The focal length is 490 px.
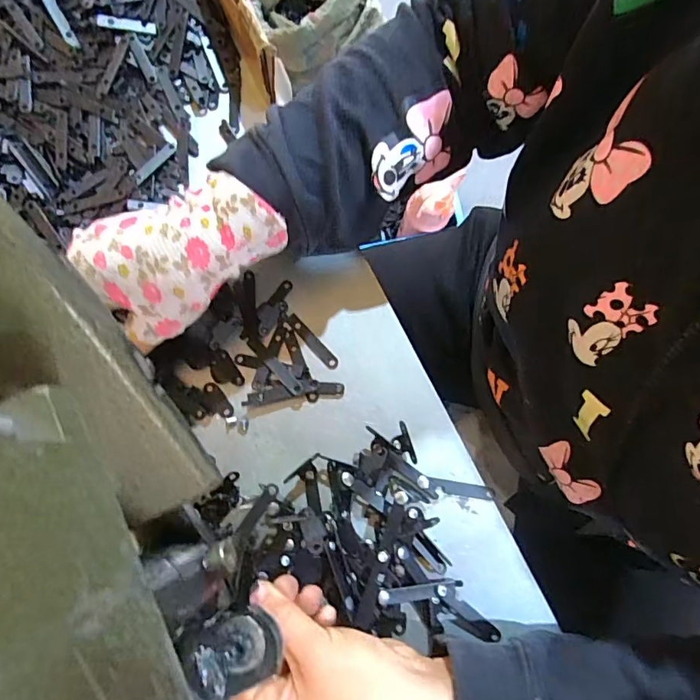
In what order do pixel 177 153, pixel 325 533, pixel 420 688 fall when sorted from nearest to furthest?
pixel 420 688 → pixel 325 533 → pixel 177 153

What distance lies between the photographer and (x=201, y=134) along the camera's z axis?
0.40 m

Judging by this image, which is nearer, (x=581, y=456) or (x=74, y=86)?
(x=581, y=456)

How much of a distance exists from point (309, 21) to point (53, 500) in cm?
129.6

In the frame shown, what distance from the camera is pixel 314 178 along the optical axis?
0.962 ft

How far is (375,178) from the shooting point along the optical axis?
1.004 feet

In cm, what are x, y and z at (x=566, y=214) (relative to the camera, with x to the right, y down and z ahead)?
(11.5, -7.2, 26.0)

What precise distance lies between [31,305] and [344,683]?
8.23 inches

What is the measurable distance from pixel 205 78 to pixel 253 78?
0.125 ft

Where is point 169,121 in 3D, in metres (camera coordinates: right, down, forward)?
(-0.144, -0.183, 0.397)

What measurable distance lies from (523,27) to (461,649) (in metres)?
0.33

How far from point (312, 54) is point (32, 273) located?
129.2 centimetres

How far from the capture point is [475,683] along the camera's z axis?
9.12 inches

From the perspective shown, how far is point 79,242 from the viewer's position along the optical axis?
0.910 feet

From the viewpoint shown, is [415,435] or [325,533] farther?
[415,435]

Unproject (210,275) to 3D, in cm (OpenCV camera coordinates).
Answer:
(-8.2, -4.4, 28.9)

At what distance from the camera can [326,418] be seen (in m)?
0.34

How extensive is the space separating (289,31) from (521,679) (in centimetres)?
130.9

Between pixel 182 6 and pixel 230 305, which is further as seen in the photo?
pixel 182 6

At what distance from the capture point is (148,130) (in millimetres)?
393

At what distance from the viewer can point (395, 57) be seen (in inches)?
11.51

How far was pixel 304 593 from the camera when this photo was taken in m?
0.28

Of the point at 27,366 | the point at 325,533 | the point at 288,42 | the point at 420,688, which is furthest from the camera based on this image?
the point at 288,42
